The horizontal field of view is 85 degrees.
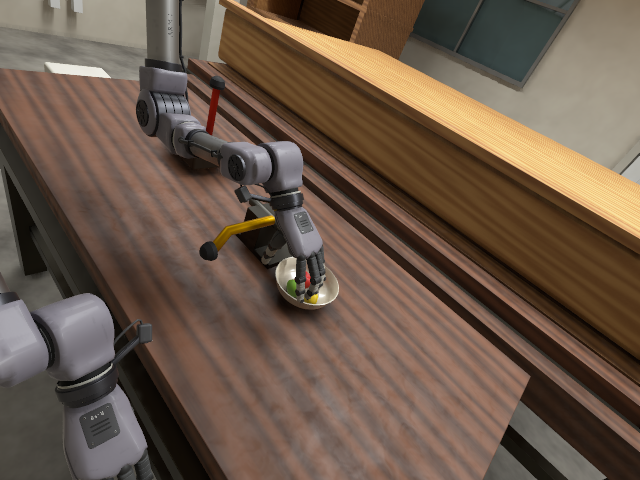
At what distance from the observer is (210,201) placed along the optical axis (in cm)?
96.2

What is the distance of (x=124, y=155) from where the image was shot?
991 millimetres

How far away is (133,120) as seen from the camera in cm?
116.5

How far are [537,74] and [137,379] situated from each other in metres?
5.00

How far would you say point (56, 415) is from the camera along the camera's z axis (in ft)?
3.84

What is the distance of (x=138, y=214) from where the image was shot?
2.703ft

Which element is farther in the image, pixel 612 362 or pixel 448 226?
pixel 448 226

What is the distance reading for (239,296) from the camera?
73.7 cm

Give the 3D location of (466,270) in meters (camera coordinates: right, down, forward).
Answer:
(0.538, 0.112, 1.280)

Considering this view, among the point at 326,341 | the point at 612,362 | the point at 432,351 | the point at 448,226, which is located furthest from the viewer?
the point at 448,226

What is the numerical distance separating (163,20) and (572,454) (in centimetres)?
247.8

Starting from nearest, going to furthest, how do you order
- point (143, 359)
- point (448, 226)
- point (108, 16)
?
point (143, 359)
point (448, 226)
point (108, 16)

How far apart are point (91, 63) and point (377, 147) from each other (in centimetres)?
346.9

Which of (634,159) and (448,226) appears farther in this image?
(634,159)

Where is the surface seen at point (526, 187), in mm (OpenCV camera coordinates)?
(748, -190, 1262)

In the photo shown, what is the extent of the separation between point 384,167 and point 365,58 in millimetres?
1257

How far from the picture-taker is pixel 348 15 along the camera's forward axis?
4.28 m

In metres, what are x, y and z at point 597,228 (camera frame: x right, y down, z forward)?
(0.887, -0.037, 1.114)

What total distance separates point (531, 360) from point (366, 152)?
1076 mm

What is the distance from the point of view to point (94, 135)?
1.02m

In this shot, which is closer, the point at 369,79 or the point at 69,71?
the point at 369,79

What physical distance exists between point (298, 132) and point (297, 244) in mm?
1289

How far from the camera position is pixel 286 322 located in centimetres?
72.6
